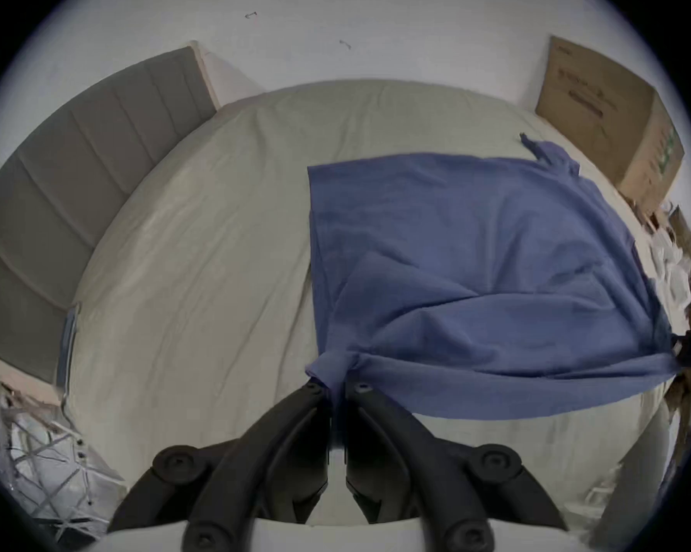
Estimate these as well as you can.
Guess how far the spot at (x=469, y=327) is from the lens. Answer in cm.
14.5
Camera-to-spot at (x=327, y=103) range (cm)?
44.1
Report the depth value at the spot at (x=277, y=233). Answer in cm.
21.2
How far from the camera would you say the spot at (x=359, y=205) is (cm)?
22.3
